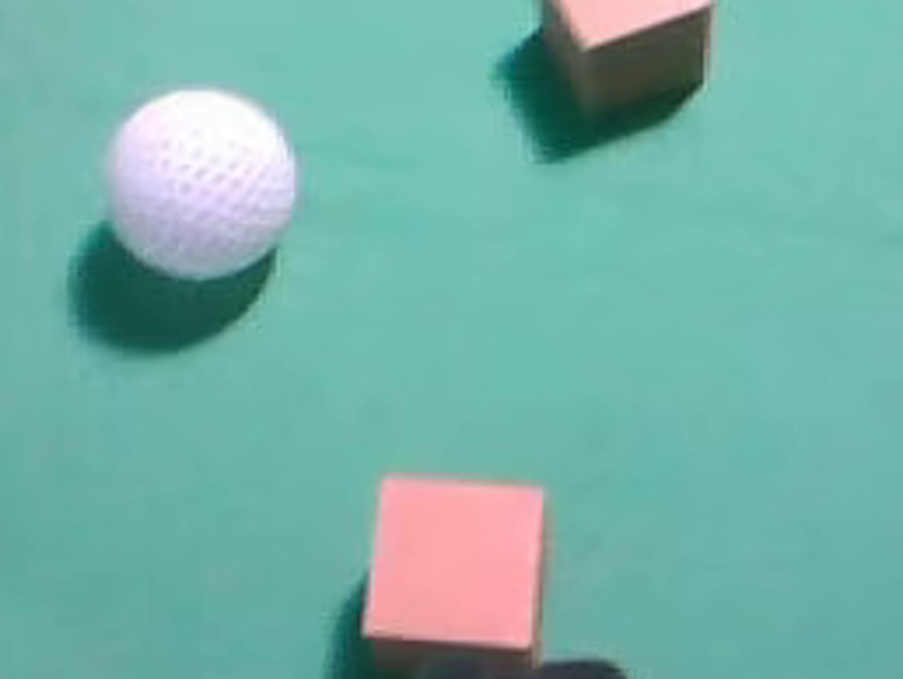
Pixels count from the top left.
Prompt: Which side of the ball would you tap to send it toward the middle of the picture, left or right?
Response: Left.

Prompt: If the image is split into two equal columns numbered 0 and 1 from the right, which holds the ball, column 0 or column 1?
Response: Column 1.

